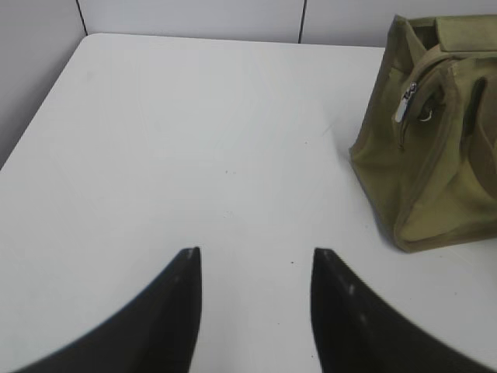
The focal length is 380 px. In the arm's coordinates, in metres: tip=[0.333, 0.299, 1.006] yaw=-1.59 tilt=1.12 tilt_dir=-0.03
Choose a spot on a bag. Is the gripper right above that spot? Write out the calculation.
Bag: at (436, 163)
Going straight down, the gripper lands: below the picture
Error right in the picture ≈ 0.165 m
Error up in the picture ≈ 0.178 m
Picture right, in the arm's axes = (cos(yaw), sin(yaw)) = (cos(-1.59), sin(-1.59)) = (-0.019, -1.000)
Picture up, in the arm's axes = (-sin(yaw), cos(yaw)) = (1.000, -0.019)
Move = error right · picture right + error up · picture up = 0.165 · (-0.019, -1.000) + 0.178 · (1.000, -0.019) = (0.175, -0.168) m
New position = tip + move = (0.333, 0.299) + (0.175, -0.168) = (0.508, 0.131) m
Length of the move = √(0.175² + (-0.168)²) = 0.243 m
Lined up (within 0.02 m)? 0.243 ≥ 0.02, so no
